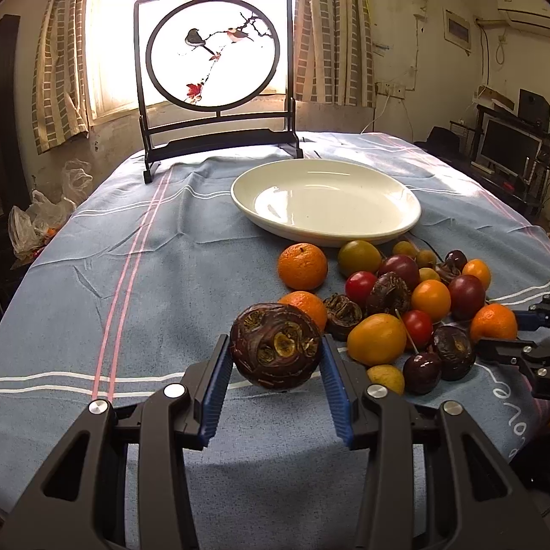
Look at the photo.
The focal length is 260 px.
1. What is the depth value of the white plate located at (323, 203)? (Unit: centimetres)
35.3 cm
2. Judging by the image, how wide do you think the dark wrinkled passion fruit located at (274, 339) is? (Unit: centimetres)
3.9 cm
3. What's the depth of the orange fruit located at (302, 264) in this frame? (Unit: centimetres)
21.6 cm
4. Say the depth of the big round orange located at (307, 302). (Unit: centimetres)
17.8 cm
